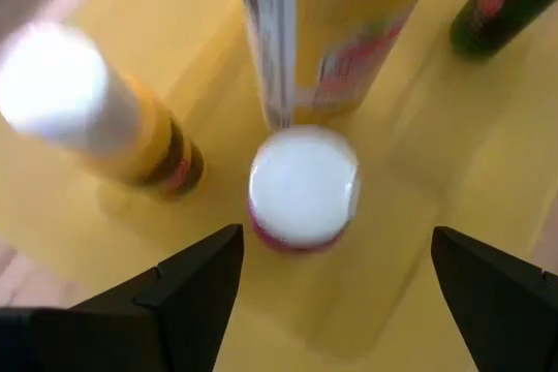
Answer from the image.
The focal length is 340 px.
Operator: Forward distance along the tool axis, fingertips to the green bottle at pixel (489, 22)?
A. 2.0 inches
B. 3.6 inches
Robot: B. 3.6 inches
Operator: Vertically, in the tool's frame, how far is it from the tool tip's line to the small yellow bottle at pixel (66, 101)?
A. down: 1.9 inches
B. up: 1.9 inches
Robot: B. up: 1.9 inches
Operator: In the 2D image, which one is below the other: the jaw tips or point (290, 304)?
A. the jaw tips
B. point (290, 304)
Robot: B. point (290, 304)
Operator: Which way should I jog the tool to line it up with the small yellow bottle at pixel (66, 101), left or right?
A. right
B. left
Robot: B. left
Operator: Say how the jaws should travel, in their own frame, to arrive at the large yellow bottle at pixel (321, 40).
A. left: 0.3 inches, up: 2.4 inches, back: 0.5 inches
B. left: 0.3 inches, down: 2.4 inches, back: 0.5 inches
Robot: A. left: 0.3 inches, up: 2.4 inches, back: 0.5 inches
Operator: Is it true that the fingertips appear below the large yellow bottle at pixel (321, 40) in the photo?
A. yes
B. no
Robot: A. yes
